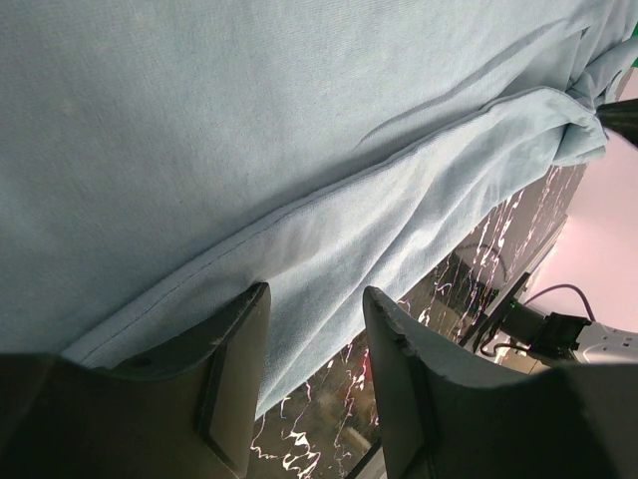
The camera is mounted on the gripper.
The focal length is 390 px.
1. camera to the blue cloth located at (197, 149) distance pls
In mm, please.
108 mm
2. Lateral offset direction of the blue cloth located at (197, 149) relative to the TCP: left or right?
left
